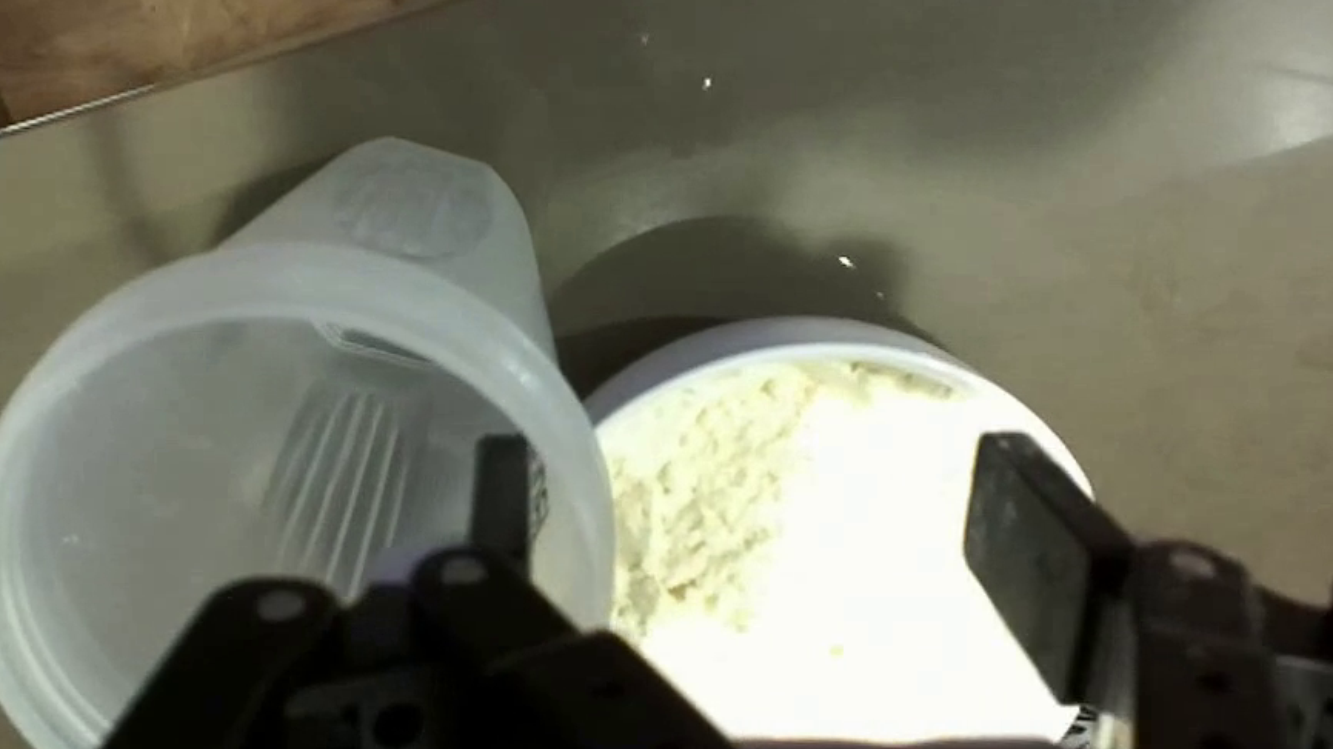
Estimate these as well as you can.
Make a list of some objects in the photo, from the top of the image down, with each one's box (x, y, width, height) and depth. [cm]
- white bowl: [586, 318, 504, 422]; 28.1 cm
- white powder: [600, 361, 471, 380]; 29.3 cm

